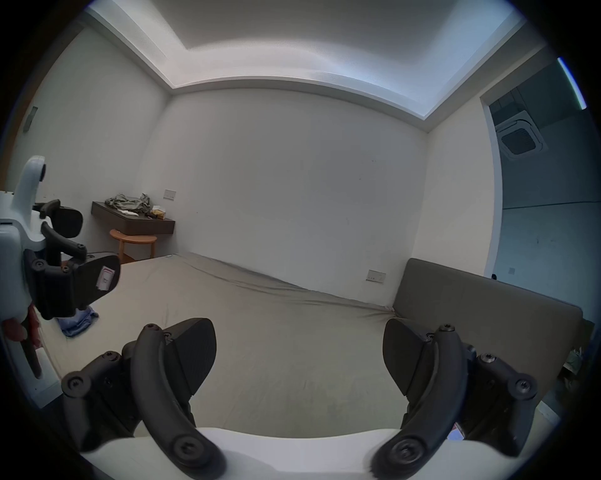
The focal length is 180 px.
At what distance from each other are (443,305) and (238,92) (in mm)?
2637

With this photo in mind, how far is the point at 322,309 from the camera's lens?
1142 millimetres

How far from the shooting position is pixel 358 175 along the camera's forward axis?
1.437 metres

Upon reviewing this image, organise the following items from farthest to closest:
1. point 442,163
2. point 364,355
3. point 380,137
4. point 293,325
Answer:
point 380,137, point 442,163, point 293,325, point 364,355

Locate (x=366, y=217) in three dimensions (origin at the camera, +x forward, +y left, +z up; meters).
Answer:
(1.451, -0.565, 0.194)

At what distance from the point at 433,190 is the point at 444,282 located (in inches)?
33.64

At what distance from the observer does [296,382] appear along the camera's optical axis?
1.535ft

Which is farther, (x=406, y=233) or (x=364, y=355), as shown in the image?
(x=406, y=233)

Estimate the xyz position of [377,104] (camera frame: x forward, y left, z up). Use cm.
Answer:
(129.0, -74.6, 132.4)

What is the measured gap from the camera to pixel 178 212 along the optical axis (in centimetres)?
152.6

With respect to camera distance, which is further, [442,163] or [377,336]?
[442,163]

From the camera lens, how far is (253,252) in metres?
1.507

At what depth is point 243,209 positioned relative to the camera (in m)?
1.496

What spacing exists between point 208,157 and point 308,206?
1.115m

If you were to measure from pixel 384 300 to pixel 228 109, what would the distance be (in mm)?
2481

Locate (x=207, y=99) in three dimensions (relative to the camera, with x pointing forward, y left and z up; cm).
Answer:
(145.1, 108.6, 164.8)

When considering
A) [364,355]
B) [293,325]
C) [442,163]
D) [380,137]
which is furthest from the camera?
[380,137]

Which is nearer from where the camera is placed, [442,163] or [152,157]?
[442,163]

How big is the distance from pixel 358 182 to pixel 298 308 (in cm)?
113.1

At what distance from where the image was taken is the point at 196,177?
4.930 ft

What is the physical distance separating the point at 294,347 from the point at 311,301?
574 millimetres

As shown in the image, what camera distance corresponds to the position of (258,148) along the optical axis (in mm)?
1465

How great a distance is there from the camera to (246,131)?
146.1 cm
